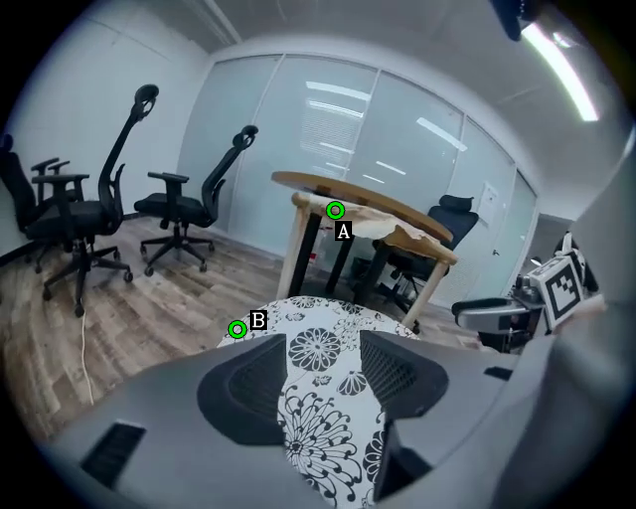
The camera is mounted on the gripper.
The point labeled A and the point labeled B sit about twenty-eight centimetres from each other.
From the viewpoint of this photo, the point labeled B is twenty-one centimetres away.
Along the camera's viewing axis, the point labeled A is twenty-nine centimetres out.
